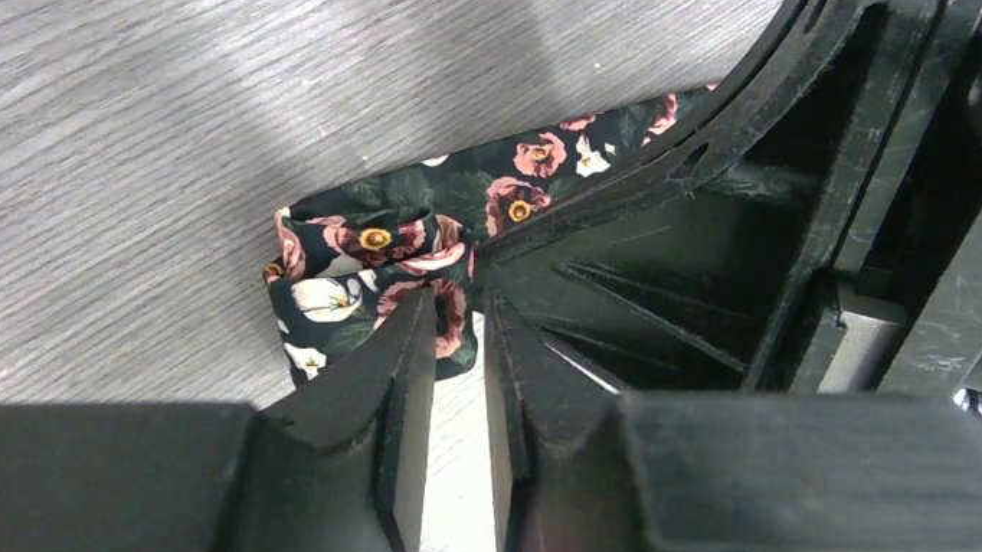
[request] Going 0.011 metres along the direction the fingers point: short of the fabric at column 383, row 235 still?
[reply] yes
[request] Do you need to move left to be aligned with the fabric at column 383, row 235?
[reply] yes
